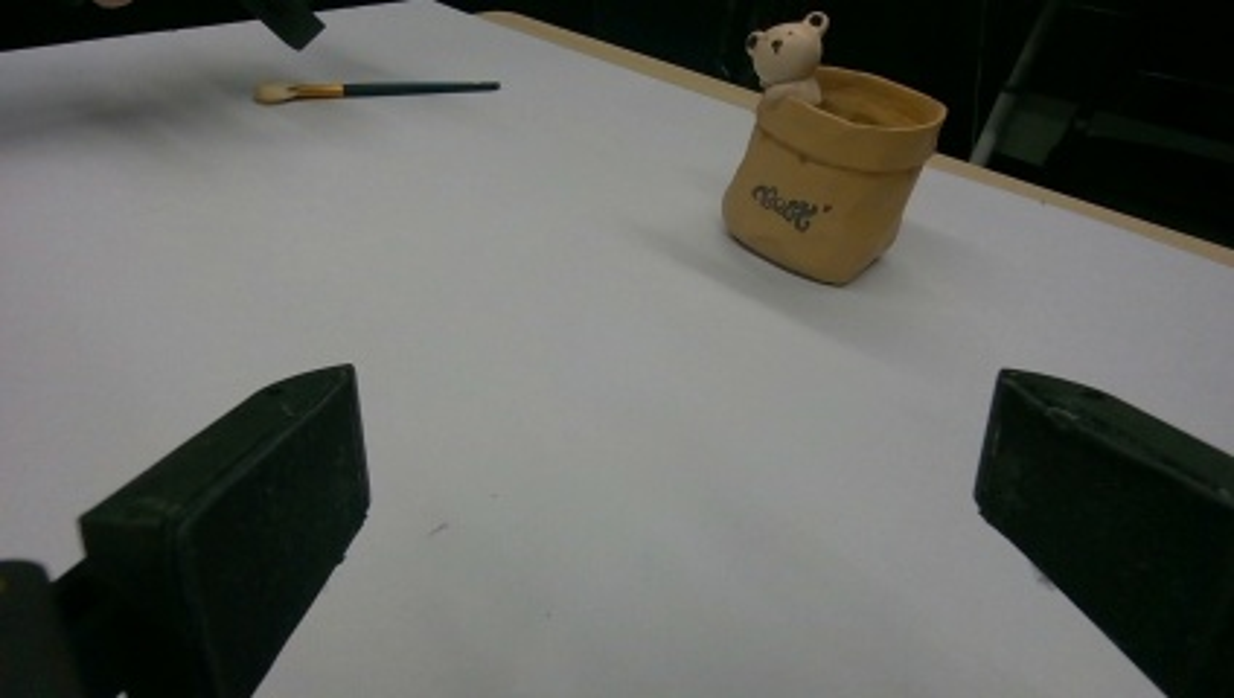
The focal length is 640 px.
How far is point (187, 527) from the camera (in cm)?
5.4
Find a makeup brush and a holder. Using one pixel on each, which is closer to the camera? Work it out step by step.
Makeup brush: pixel (376, 88), depth ≈ 44.1 cm
Holder: pixel (828, 173), depth ≈ 26.5 cm
Depths: 26.5 < 44.1
Closer: holder
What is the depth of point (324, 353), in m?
0.24
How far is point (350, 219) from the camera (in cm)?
31.3
